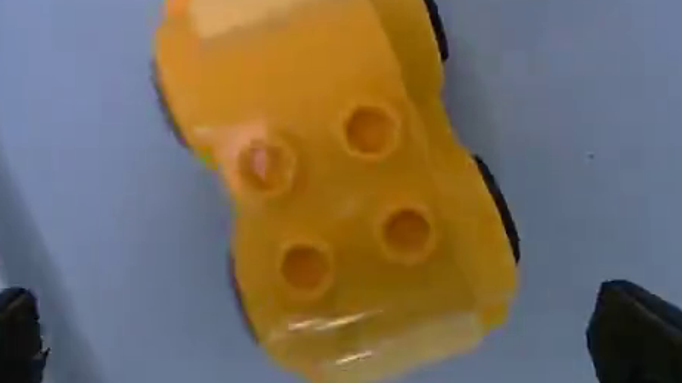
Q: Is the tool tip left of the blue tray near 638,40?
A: Yes.
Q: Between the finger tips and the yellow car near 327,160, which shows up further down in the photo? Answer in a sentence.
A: In the photo, the finger tips appear further down.
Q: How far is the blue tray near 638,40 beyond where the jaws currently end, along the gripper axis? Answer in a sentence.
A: Looking down the gripper's axis, the fingertips are behind the blue tray near 638,40 by 2.6 inches.
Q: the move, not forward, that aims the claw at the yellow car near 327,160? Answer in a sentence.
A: Along its own axes, the gripper should go toward the yellow car near 327,160 by 0.1 inches right and 0.8 inches up.
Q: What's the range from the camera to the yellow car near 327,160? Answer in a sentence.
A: The yellow car near 327,160 lies at roughly 3.9 inches from the camera.
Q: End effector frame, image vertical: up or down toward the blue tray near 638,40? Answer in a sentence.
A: To point right at the blue tray near 638,40, the image-frame shift for the gripper is up.
